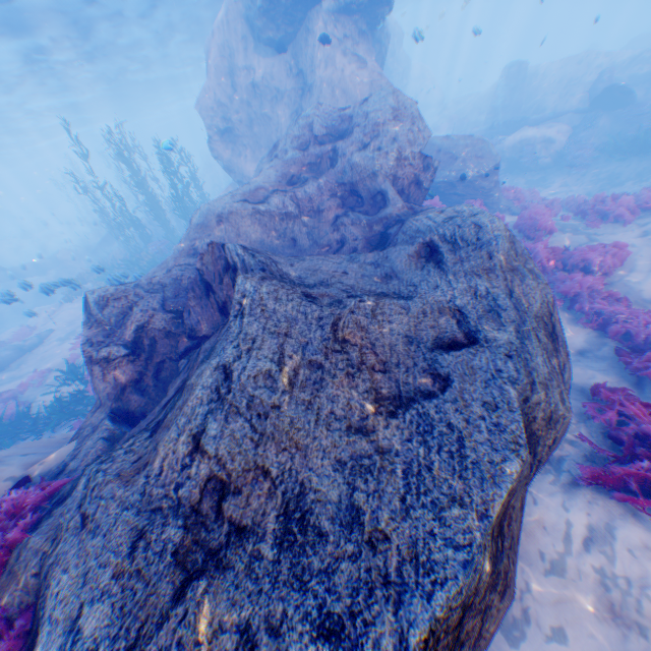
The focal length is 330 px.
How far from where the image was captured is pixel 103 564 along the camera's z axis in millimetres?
2625

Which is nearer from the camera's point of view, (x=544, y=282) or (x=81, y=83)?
(x=544, y=282)

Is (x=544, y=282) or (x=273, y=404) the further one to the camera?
(x=544, y=282)

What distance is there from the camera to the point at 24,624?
286cm

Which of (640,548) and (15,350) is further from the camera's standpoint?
(15,350)

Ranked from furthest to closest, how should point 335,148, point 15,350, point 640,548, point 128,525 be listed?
point 15,350 → point 335,148 → point 640,548 → point 128,525

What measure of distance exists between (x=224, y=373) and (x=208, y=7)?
28744mm

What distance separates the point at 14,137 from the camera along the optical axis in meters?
38.3

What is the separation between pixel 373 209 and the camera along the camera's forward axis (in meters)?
8.41

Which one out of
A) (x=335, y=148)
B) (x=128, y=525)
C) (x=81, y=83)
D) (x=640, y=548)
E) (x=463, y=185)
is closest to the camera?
(x=128, y=525)

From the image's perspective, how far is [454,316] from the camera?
403cm

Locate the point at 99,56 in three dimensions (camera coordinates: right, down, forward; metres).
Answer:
(-16.04, -19.06, 23.06)

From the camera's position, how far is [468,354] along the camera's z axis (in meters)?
3.53

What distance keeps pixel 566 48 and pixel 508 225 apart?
9448 cm

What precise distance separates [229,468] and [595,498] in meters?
4.55

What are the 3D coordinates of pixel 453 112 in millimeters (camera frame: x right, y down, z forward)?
(12311, -20551, 31391)

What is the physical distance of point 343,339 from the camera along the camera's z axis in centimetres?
374

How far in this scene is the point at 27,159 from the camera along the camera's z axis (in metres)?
58.0

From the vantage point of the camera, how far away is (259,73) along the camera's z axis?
1538 cm

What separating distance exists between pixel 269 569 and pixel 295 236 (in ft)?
24.1

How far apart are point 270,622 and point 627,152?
23530 mm

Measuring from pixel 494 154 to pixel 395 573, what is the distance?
14.8 meters

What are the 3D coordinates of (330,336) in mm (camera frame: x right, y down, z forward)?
(53, 123, 3760)
